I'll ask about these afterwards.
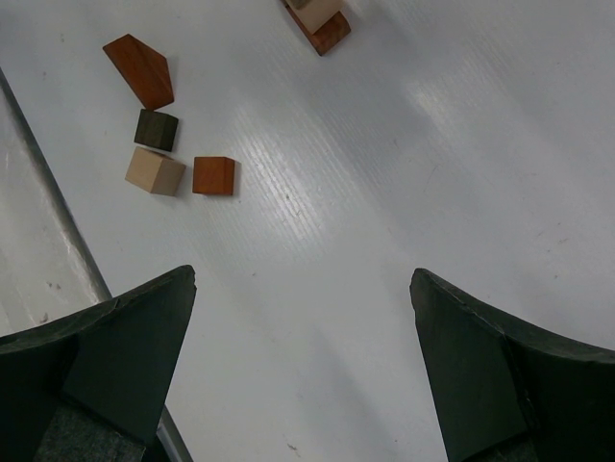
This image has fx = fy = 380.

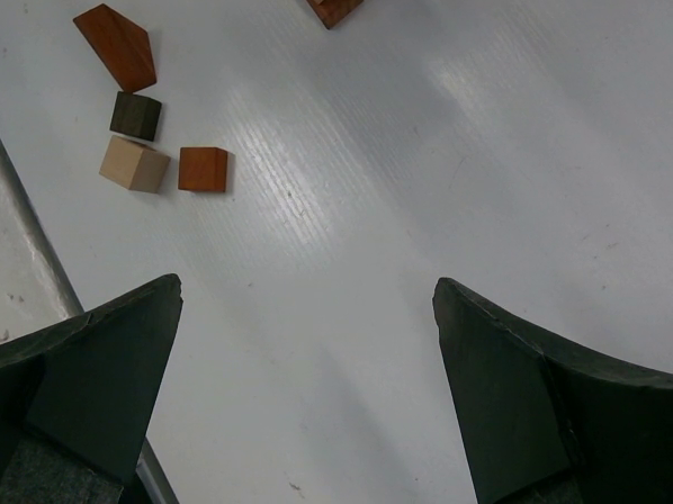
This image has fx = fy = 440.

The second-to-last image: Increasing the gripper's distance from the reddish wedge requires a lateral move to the right.
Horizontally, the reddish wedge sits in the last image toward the left.
